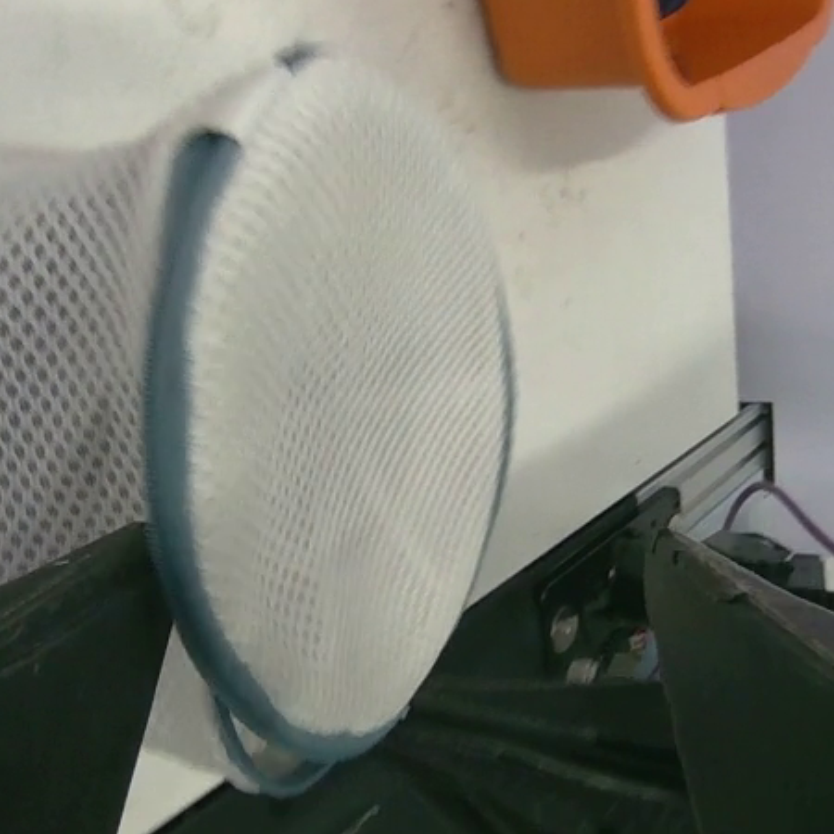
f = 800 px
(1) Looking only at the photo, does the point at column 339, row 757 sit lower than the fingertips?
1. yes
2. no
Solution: 1
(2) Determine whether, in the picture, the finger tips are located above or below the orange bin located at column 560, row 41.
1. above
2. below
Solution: 2
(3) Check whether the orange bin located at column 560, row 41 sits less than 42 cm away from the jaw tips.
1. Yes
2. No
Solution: 1
